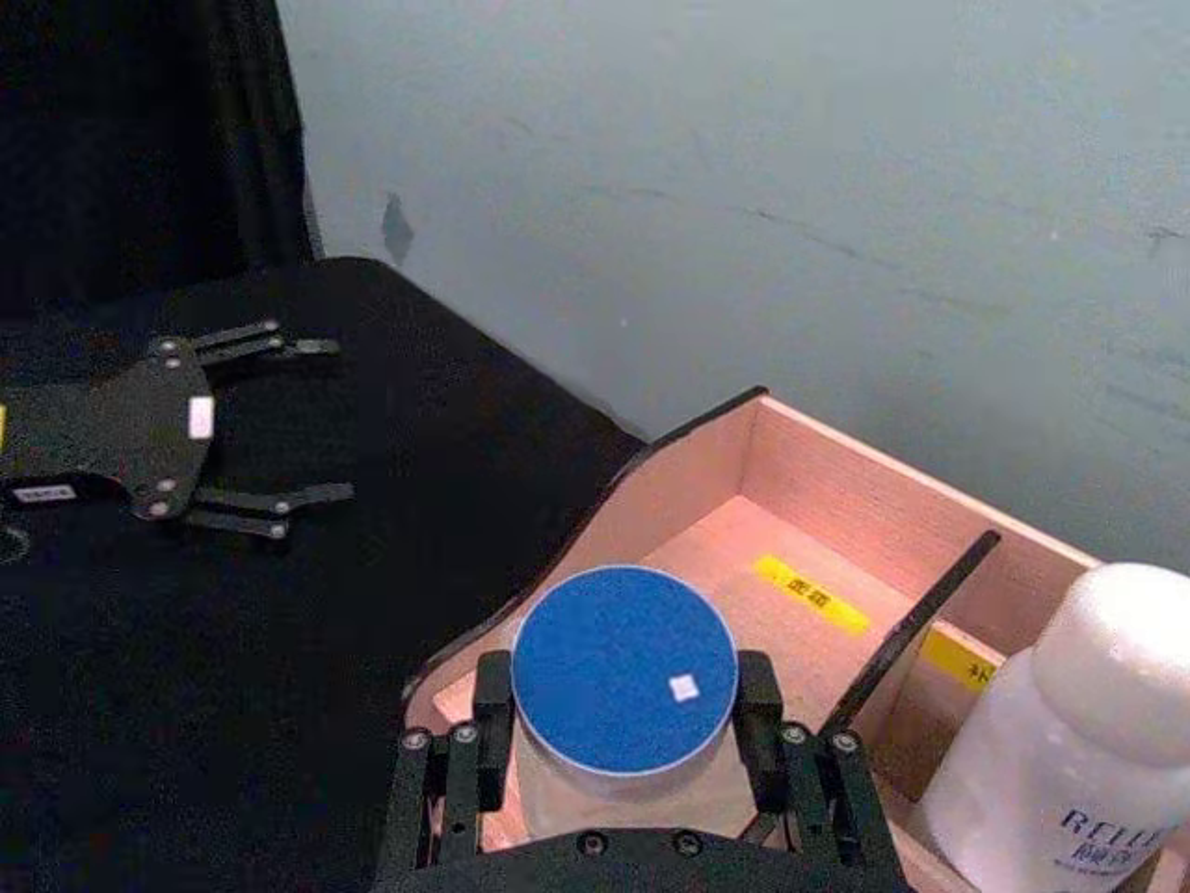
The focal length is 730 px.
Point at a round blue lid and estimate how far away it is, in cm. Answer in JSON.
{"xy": [625, 668], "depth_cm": 14.8}
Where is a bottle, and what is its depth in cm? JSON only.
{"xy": [1060, 786], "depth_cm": 15.7}
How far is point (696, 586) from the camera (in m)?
0.298
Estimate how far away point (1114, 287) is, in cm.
27.3
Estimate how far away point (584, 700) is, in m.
0.145
